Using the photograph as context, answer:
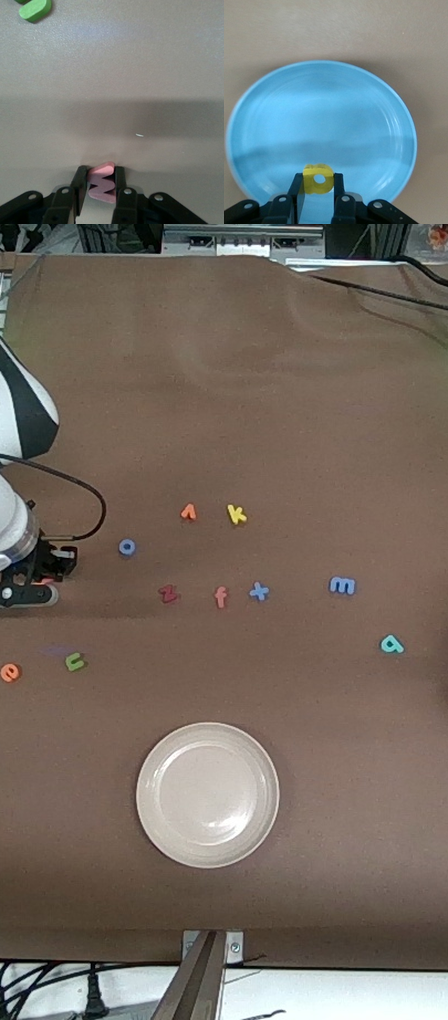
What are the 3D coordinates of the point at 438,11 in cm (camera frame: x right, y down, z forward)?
(9.8, -9.6, 18.2)

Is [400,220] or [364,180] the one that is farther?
[364,180]

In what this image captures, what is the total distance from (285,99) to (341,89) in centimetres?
5.9

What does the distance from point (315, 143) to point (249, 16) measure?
0.146 m

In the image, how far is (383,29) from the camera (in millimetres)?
186

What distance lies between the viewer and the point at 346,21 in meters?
0.182

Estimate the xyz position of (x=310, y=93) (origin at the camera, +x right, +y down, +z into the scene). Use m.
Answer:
(-0.027, -0.019, 0.195)

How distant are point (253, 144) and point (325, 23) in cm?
14.8

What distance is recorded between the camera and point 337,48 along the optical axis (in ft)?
0.621

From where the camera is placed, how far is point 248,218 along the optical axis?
0.333ft

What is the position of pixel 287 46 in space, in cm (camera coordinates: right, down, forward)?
(-4.8, -6.5, 18.6)

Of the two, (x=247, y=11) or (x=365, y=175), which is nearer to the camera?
(x=247, y=11)

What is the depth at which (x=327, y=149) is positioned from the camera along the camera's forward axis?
0.707ft

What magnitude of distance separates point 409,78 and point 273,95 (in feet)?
0.471

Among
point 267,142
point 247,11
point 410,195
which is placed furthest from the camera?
point 410,195

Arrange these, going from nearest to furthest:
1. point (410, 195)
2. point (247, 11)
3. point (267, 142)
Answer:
point (247, 11) < point (267, 142) < point (410, 195)

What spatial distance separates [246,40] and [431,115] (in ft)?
0.701

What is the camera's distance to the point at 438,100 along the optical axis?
211 millimetres

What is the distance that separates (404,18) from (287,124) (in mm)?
160

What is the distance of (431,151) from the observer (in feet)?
0.755

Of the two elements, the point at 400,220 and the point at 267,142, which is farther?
the point at 267,142

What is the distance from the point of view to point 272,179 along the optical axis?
0.725ft

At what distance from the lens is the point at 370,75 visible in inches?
6.81
